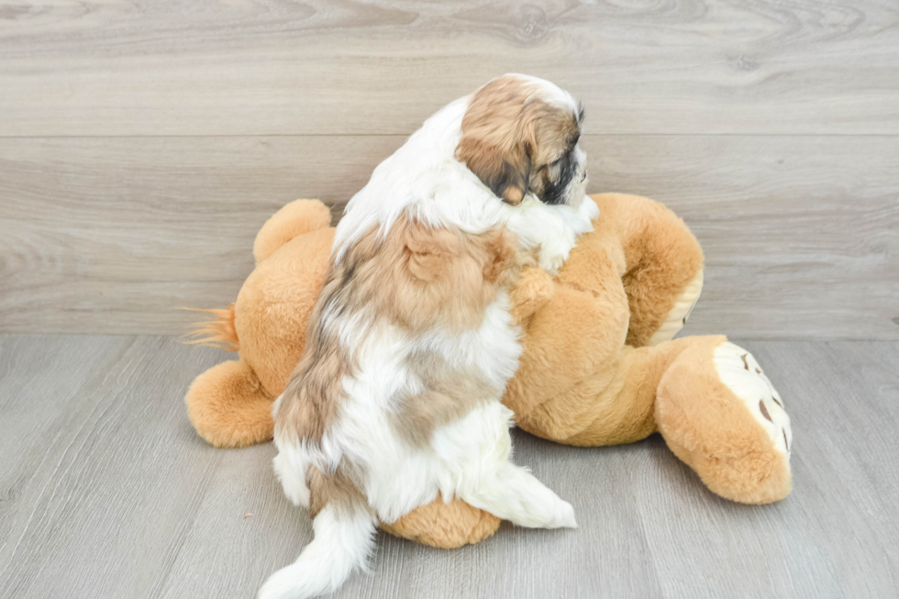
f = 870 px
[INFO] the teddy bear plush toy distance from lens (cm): 65
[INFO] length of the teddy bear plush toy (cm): 45
